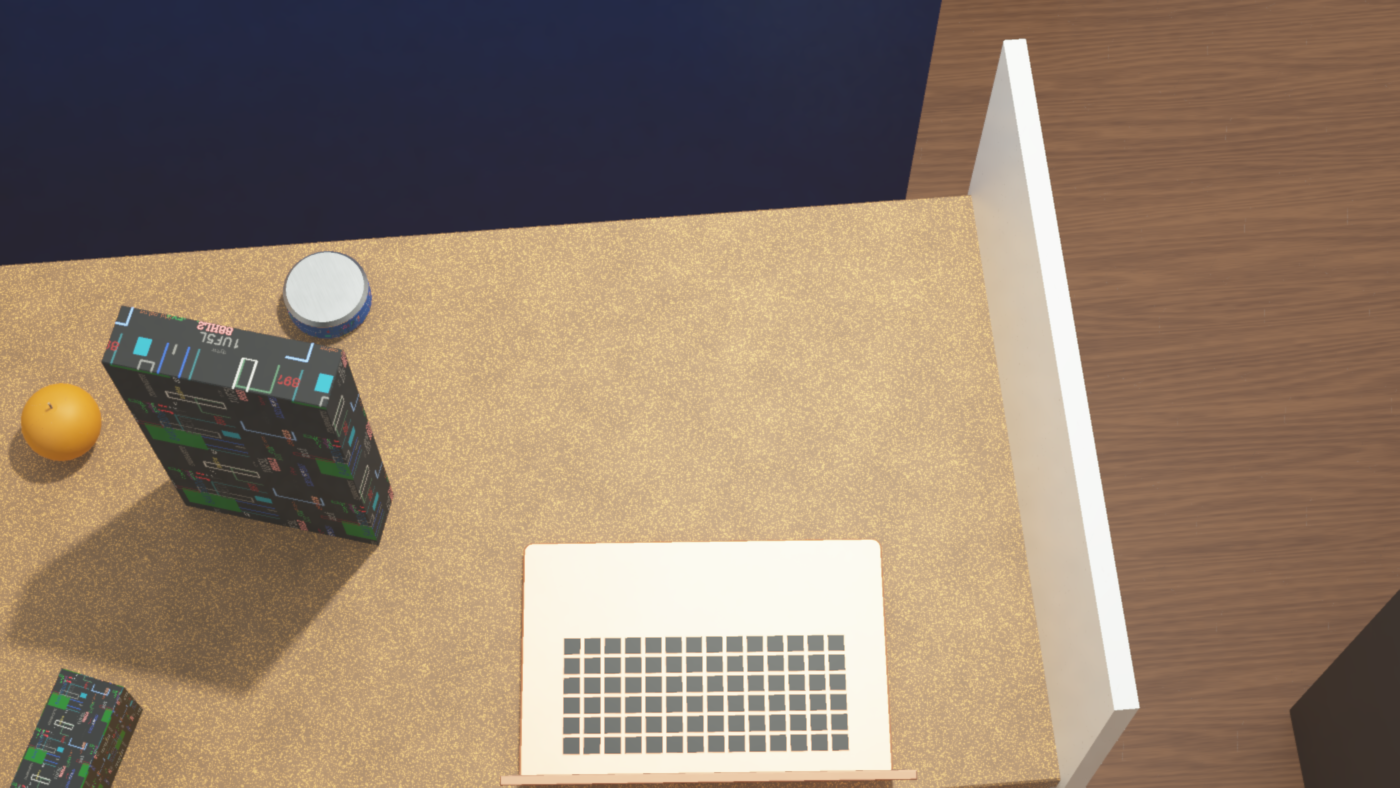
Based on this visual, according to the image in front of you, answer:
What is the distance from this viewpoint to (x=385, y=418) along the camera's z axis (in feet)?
7.063

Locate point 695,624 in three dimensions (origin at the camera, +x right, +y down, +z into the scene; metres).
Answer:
(-0.004, 0.217, 2.055)

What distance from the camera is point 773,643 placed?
204.7 cm

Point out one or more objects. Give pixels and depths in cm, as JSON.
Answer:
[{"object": "box", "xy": [252, 423], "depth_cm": 186.6}, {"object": "laptop", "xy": [704, 663], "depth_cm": 204.0}]

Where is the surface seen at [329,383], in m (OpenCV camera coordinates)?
(-0.305, -0.009, 1.803)

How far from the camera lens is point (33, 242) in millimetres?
2805

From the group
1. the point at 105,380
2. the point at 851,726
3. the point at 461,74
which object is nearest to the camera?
the point at 851,726

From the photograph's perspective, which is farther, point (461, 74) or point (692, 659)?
point (461, 74)

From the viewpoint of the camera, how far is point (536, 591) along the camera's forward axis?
2068mm

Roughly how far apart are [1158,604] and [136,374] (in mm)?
1570

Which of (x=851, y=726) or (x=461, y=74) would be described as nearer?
(x=851, y=726)

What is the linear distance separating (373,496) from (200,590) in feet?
0.657

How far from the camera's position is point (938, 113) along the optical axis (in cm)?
322.6

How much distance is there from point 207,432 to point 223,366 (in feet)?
0.401

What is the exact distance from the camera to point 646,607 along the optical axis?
6.766 feet

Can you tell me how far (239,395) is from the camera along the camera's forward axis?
5.944ft

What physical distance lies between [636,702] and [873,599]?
244 millimetres

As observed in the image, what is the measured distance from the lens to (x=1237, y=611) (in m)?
2.916
